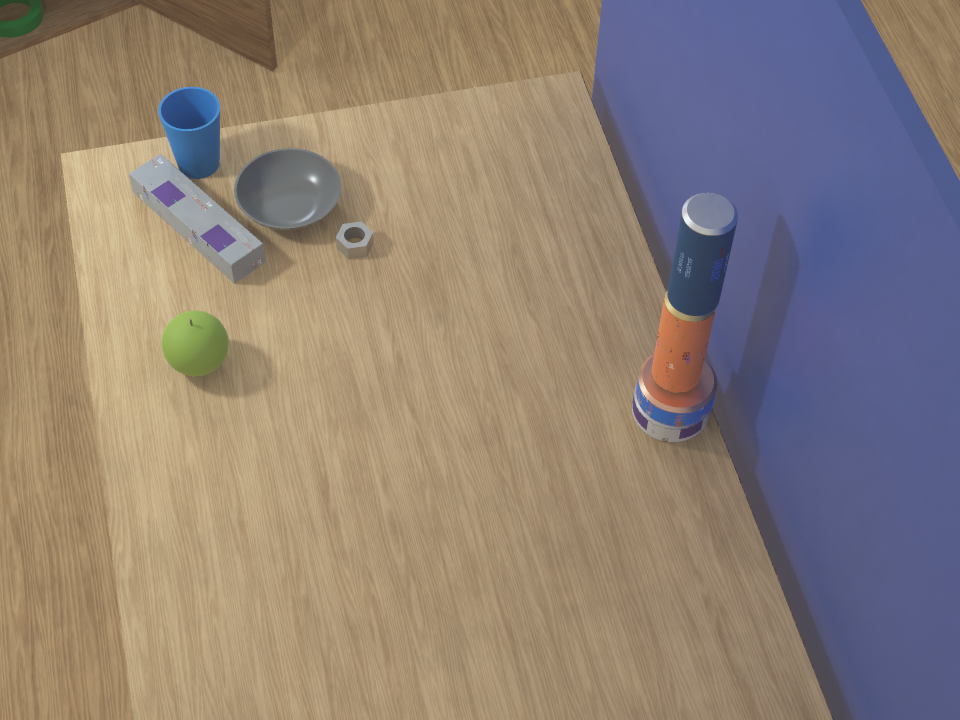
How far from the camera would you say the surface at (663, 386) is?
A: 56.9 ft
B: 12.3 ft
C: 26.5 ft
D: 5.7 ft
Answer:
D: 5.7 ft
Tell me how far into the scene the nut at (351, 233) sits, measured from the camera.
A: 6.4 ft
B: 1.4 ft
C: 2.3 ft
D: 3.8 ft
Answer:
A: 6.4 ft
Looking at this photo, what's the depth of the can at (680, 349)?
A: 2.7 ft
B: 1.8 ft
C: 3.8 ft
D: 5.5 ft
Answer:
D: 5.5 ft
